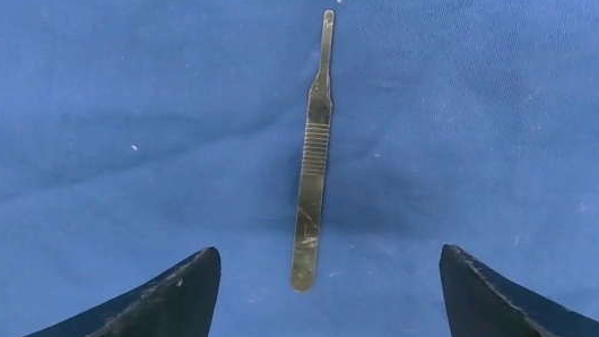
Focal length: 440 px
Left or right of the gripper: the blue cloth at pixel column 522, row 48? Answer in a sentence.
Answer:
I'd say right.
How much further along its pointing direction must the tool tip go to reach the level of the blue cloth? Tell me briefly.
Answer:
2.6 in in the pointing direction.
